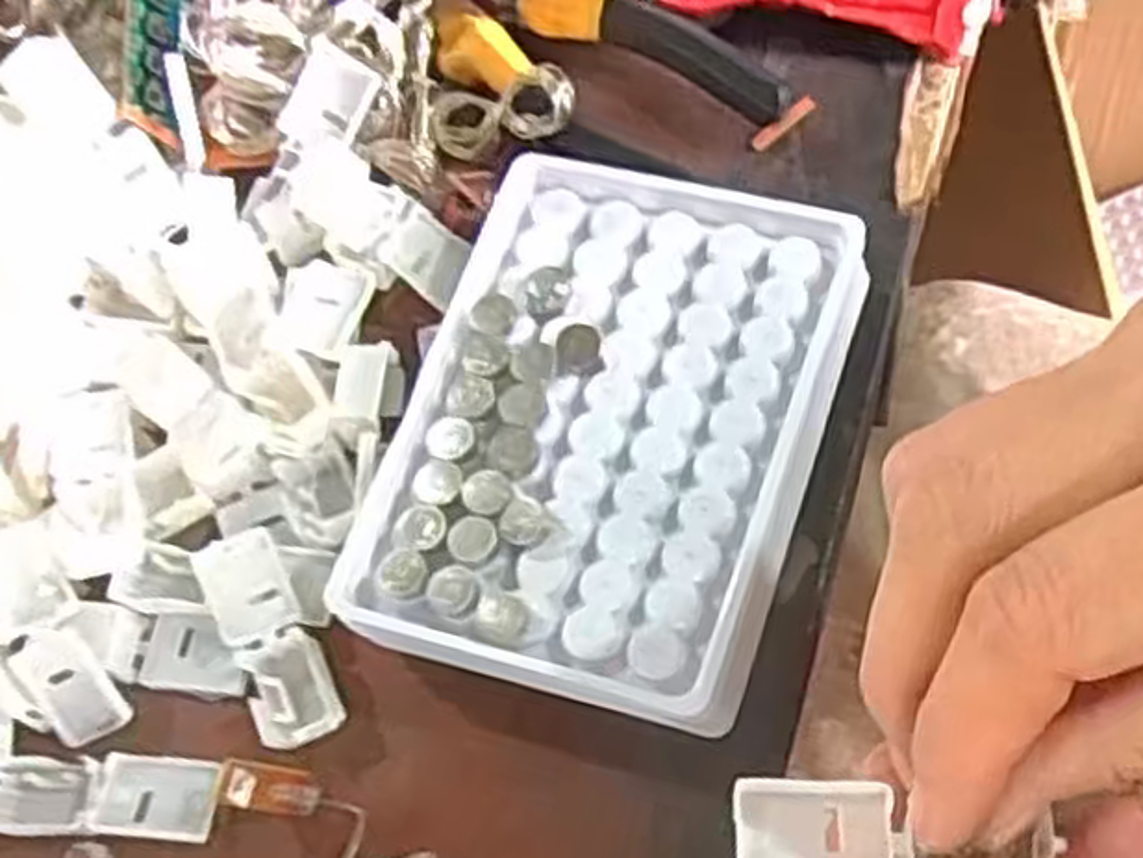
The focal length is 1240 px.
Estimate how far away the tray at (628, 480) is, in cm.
30.6
